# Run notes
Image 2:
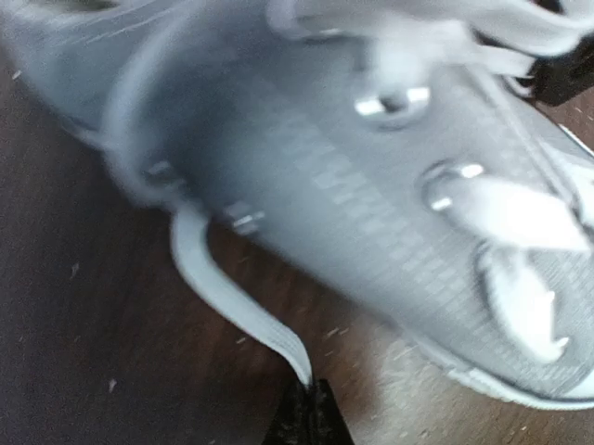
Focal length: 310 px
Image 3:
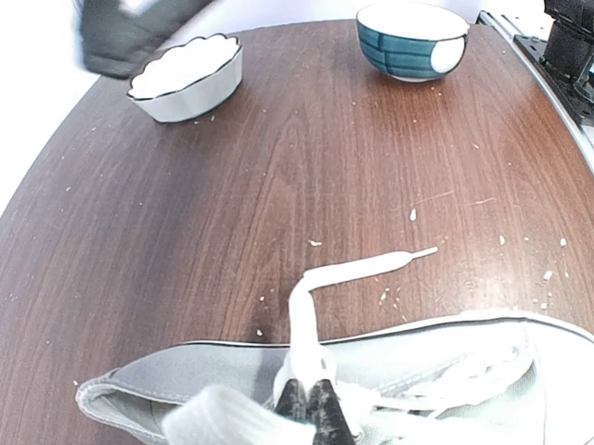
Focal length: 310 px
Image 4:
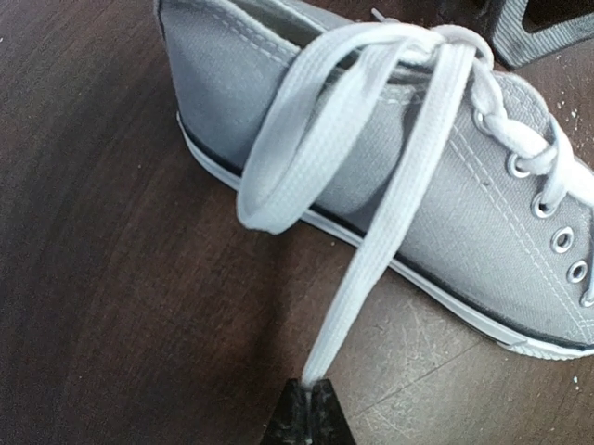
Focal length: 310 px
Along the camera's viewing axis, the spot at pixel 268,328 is 5 inches out.
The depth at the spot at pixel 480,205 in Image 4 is 3 inches.
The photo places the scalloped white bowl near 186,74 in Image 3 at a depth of 13 inches.
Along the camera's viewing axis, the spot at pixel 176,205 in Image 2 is 4 inches out.
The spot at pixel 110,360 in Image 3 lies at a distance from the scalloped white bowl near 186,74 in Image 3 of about 13 inches.
